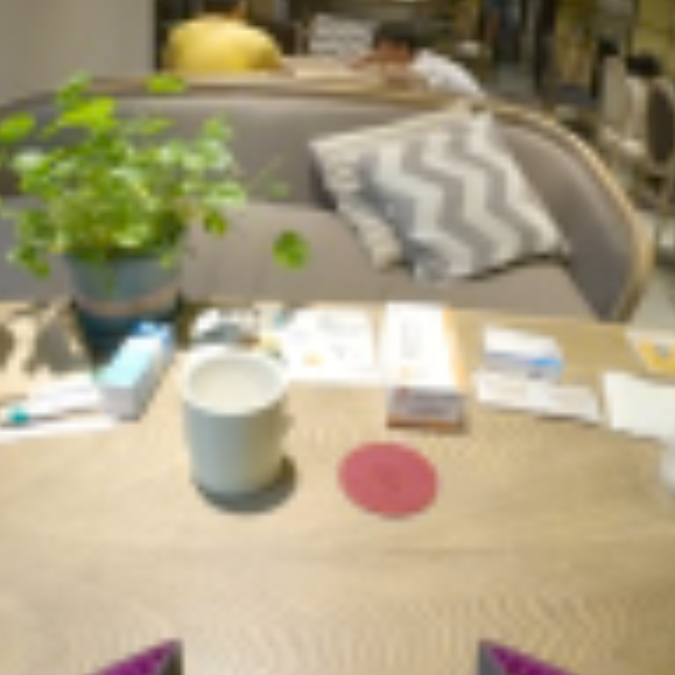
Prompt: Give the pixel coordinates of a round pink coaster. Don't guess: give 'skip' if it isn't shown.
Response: <390, 481>

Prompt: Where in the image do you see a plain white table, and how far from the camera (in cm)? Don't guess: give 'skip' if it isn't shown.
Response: skip

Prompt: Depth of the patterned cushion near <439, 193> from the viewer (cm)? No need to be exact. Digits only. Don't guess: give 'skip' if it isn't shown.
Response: 138

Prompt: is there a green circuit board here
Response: no

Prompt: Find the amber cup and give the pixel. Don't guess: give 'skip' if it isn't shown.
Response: skip

